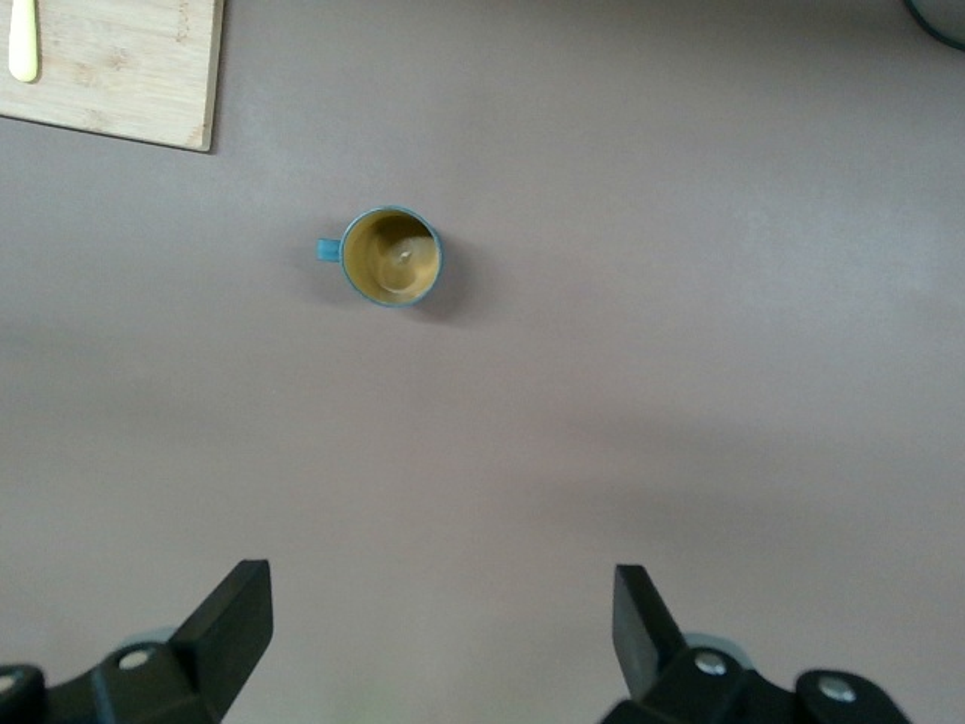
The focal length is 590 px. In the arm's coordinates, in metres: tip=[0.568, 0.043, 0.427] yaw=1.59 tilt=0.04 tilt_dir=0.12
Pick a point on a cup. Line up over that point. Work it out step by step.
Cup: pixel (386, 252)
Spot straight below the gripper: (469, 359)
Gap right in the picture ≈ -0.079 m
Gap up in the picture ≈ 0.107 m
Picture right, in the arm's axes = (cos(yaw), sin(yaw)) = (cos(1.59), sin(1.59)) = (-0.019, 1.000)
Picture up, in the arm's axes = (-sin(yaw), cos(yaw)) = (-1.000, -0.019)
Move = gap right × picture right + gap up × picture up = -0.079 × (-0.019, 1.000) + 0.107 × (-1.000, -0.019) = (-0.105, -0.081) m
Goal = tip + move = (0.568, 0.043) + (-0.105, -0.081) = (0.463, -0.038) m
Distance to move = √((-0.105)² + (-0.081)²) = 0.133 m
Lined up before the move (within 0.02 m)? 0.133 ≥ 0.02, so no
